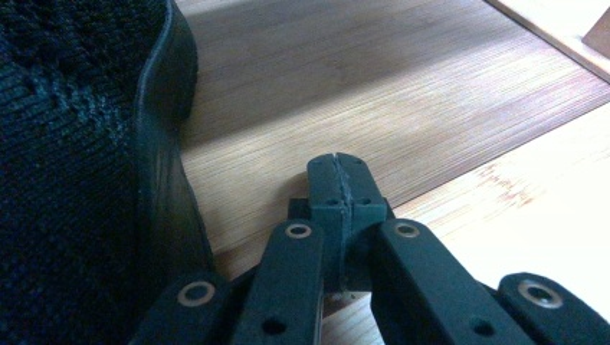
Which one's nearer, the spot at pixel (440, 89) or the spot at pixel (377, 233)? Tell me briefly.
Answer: Should be the spot at pixel (377, 233).
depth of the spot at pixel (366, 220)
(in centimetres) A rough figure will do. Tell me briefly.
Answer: About 7 cm.
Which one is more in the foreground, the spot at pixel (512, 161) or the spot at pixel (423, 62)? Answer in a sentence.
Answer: The spot at pixel (512, 161) is closest.
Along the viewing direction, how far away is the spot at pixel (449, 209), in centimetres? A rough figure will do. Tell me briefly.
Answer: 11 cm from the camera.
